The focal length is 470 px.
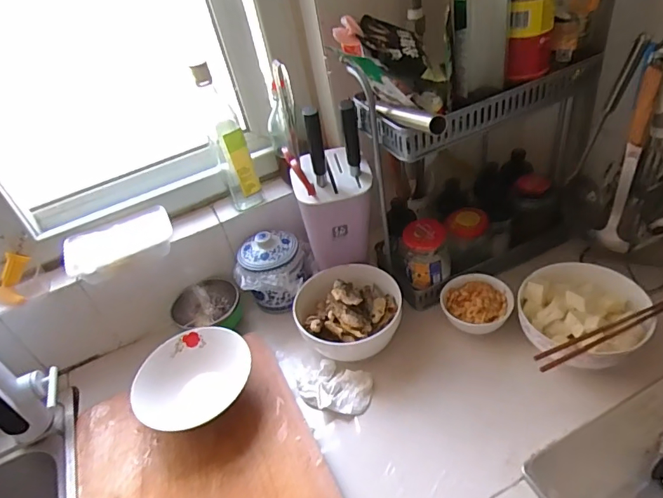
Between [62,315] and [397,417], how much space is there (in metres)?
0.57

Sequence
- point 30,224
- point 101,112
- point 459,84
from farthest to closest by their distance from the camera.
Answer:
point 101,112
point 30,224
point 459,84

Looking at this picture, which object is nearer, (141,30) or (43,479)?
(43,479)

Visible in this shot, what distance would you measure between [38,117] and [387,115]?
0.64m

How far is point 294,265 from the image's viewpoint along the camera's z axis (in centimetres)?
82.1

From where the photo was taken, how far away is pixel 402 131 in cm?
60.7

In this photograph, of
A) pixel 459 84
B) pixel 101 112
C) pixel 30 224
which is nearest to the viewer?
pixel 459 84

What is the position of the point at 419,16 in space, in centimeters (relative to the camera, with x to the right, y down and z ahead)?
(13.6, -36.0, 73.1)

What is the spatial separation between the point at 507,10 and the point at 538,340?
0.44m

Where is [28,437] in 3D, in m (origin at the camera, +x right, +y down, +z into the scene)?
(-0.491, 0.306, 0.767)

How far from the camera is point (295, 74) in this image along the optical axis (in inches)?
32.89

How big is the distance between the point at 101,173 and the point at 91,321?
13.40 inches

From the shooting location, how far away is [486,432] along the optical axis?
62.2 cm

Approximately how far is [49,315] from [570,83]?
2.898 feet

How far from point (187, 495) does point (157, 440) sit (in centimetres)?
11.2

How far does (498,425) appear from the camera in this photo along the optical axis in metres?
0.63

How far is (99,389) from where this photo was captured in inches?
33.35

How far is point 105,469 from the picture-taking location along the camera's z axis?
2.197 ft

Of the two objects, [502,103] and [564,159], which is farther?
[564,159]

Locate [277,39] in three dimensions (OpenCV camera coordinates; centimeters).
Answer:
(-9.1, -35.1, 79.3)

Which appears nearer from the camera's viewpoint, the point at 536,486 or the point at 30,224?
the point at 536,486

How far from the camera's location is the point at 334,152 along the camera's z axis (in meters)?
0.76

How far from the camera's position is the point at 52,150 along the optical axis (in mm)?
879
